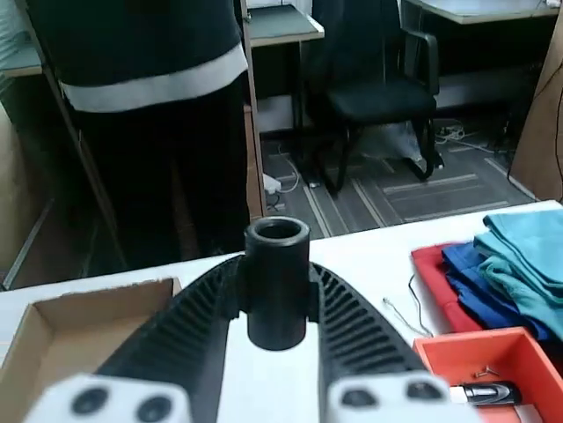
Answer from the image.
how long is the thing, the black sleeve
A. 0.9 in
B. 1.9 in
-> B
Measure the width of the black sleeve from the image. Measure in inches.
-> 0.9 in.
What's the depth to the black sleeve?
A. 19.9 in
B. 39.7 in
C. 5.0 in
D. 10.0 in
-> C
